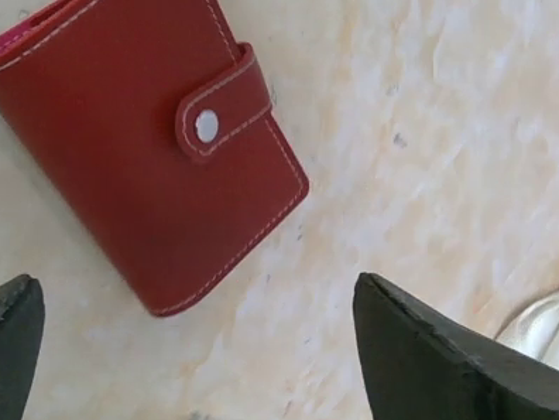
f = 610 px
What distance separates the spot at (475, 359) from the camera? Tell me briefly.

Looks like 9.8 cm.

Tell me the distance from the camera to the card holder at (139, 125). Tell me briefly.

About 17.1 cm from the camera.

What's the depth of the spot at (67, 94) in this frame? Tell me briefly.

Close to 15.6 cm.

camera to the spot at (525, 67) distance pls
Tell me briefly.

About 34.1 cm from the camera.

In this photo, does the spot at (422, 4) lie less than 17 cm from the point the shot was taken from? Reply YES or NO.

NO.

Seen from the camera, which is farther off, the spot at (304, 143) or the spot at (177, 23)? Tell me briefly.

the spot at (304, 143)

